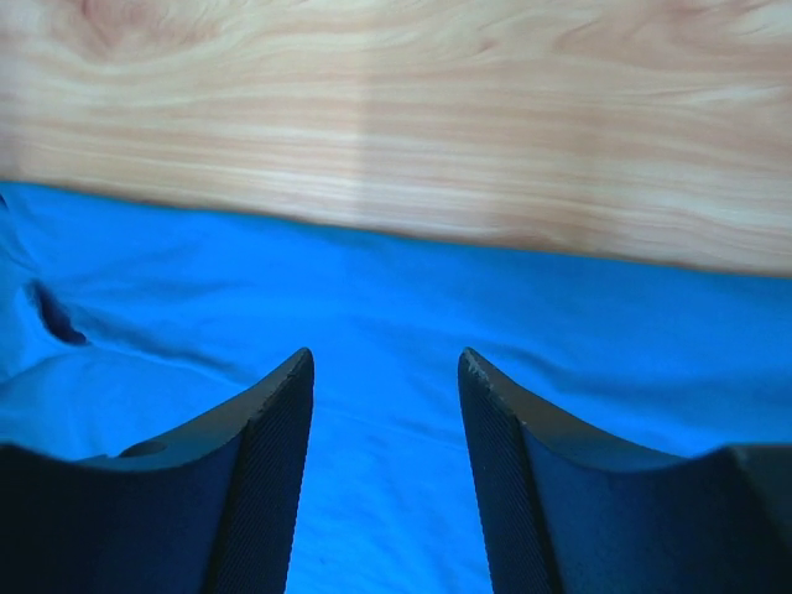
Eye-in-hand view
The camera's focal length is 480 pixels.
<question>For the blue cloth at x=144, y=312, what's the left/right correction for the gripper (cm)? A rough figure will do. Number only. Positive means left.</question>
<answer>15</answer>
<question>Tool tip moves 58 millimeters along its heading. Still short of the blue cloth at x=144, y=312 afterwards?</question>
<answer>yes</answer>
